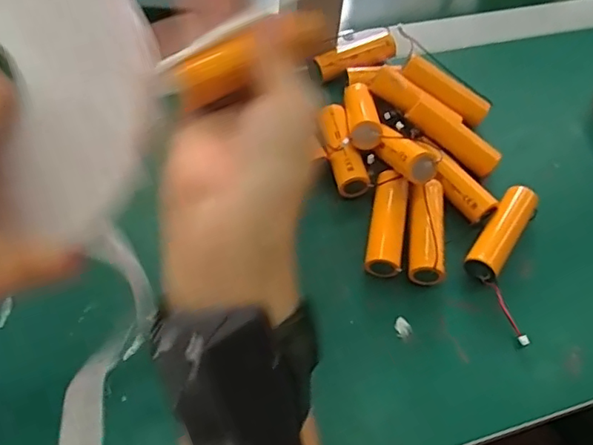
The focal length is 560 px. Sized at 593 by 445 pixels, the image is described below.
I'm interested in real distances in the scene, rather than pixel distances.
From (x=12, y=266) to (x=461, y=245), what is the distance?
0.270 metres

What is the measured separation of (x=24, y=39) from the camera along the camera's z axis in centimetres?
19.9

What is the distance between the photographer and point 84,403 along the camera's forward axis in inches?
9.63

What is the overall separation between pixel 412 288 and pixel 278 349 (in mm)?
200

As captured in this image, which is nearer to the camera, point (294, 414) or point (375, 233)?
point (294, 414)

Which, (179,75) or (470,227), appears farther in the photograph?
(470,227)

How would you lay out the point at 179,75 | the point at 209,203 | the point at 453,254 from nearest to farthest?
1. the point at 209,203
2. the point at 179,75
3. the point at 453,254

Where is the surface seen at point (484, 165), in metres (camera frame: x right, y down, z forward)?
(0.132, -0.040, 0.390)

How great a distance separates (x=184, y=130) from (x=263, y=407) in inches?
4.65

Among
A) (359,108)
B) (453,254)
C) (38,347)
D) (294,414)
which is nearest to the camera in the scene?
(294,414)

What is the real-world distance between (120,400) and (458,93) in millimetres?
308

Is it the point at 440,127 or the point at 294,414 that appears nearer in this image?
the point at 294,414

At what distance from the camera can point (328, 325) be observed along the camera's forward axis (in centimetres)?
33.3

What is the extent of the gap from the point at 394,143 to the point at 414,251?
7.4 centimetres

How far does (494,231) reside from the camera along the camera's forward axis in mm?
362

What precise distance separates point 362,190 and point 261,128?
6.99 inches

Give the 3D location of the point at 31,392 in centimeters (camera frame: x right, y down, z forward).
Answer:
(-14.8, 9.5, 31.0)

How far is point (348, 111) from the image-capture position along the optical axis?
0.406m

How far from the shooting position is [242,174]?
20.3cm

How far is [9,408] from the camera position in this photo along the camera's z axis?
11.91 inches

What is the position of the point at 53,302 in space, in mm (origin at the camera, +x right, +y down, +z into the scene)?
(-146, 48, 334)

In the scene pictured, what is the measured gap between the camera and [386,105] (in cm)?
40.7

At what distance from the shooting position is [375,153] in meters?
0.378
